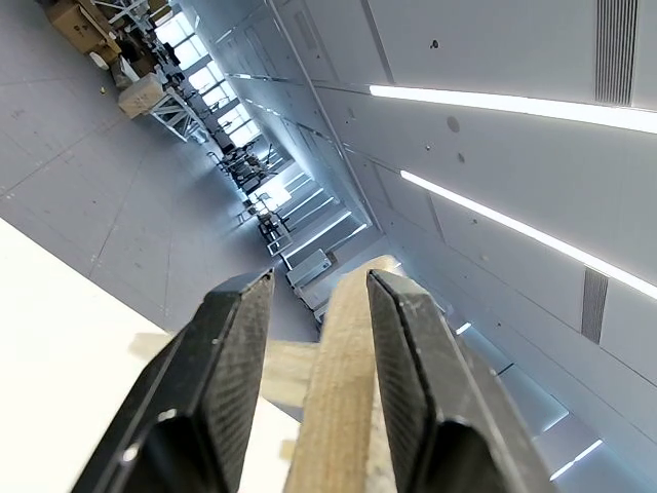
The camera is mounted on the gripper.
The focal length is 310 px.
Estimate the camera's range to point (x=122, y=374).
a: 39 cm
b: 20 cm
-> a
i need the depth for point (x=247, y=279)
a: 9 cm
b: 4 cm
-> a
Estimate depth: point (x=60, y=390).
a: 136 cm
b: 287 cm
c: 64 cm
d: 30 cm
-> d
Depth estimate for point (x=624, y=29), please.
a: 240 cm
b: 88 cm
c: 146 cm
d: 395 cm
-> c
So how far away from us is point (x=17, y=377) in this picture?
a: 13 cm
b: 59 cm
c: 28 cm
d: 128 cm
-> c
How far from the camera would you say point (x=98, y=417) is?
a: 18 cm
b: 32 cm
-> b
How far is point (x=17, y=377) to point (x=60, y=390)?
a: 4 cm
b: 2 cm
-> a
